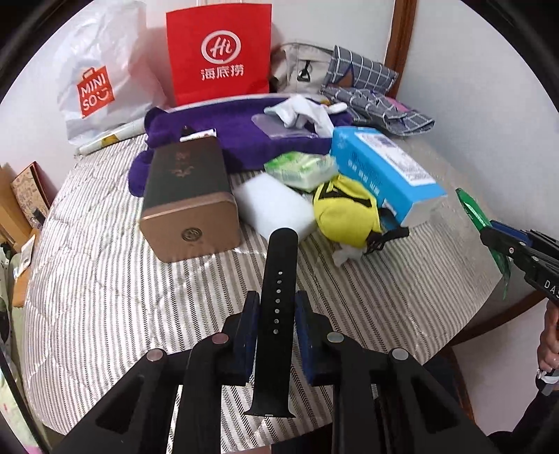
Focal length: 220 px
What depth would a depth sensor at the camera report for the spot at 183,113? Report lengths in centimeters. Round it. Leave out the unit. 33
what depth is the spot at 319,299 at
Report lengths in centimeters. Round it. Leave out the unit. 18
Estimate the distance between the camera and the spot at 362,194. Report lengths in centimeters. Round it. Leave out the unit. 23
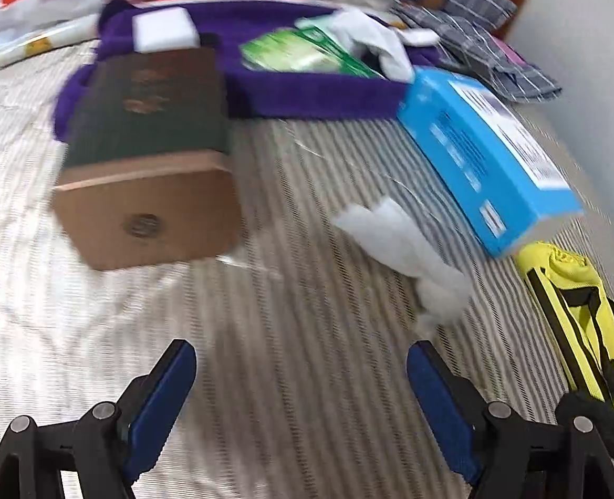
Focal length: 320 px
What depth would a depth sensor at the camera report for the spot at 540,304? Report lengths in centimeters. Round it. Leave out the unit. 12
what depth is the spot at 241,371 at
Report lengths in centimeters. Round it. Leave out the unit. 14
Estimate the distance between the camera and the spot at 465,102. Report lengths in centimeters. Round it. Leave out the unit. 20
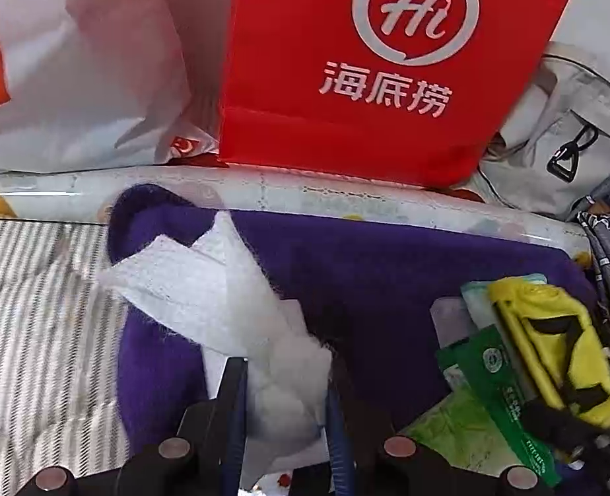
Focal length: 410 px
What depth would a depth sensor at the camera report for the spot at 465,196? Report lengths in centimeters. Round it. Leave out the unit. 37
what depth is the spot at 197,32 at
Report lengths in centimeters. Round it. Leave out the unit. 27
Estimate the distance between the camera and the spot at 263,393. Report lengths in centimeters. Round it. Leave out the unit. 11
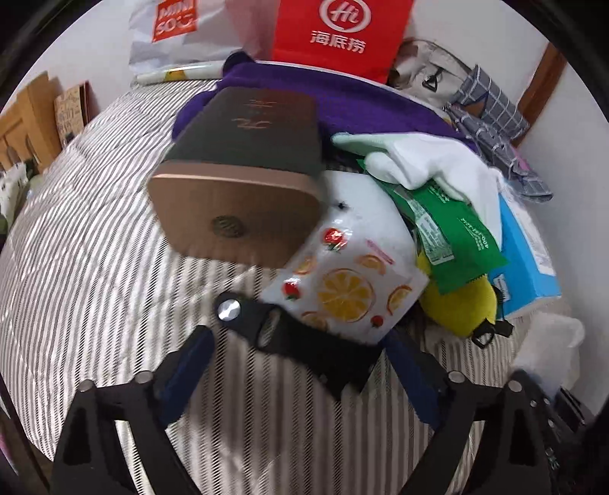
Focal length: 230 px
What depth would a depth sensor at the camera report for the spot at 373,407? Report lengths in centimeters. Round it. Leave out the unit. 11
what depth is the spot at 303,256 at
Report lengths in centimeters. Round it. Leave out the unit. 12
Estimate the distance between the camera and the spot at 322,374. Report lengths in centimeters. Round it. Leave out the unit. 11
